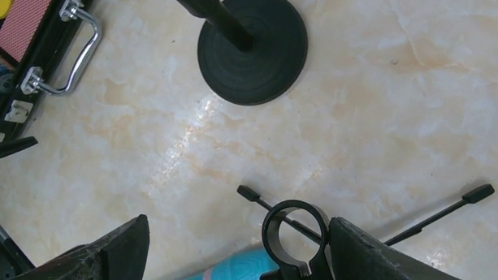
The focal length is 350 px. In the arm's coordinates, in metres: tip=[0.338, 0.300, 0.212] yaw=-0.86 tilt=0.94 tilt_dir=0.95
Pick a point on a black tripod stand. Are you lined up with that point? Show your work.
Black tripod stand: at (253, 34)
Going straight down, the gripper lands at: (304, 202)
Error right in the image ~ -0.043 m
Error up in the image ~ 0.158 m
Image right, in the arm's axes = (cos(yaw), sin(yaw)) = (cos(-0.86), sin(-0.86)) = (0.652, -0.758)
Image up, in the arm's axes = (-sin(yaw), cos(yaw)) = (0.758, 0.652)
Move = error right * image right + error up * image up = -0.043 * (0.652, -0.758) + 0.158 * (0.758, 0.652) = (0.092, 0.136) m
Target = tip + move = (0.338, 0.300) + (0.092, 0.136) = (0.430, 0.436) m
Length of the move = sqrt(0.092**2 + 0.136**2) = 0.164 m
Lined up (within 0.02 m)? 0.164 >= 0.02, so no
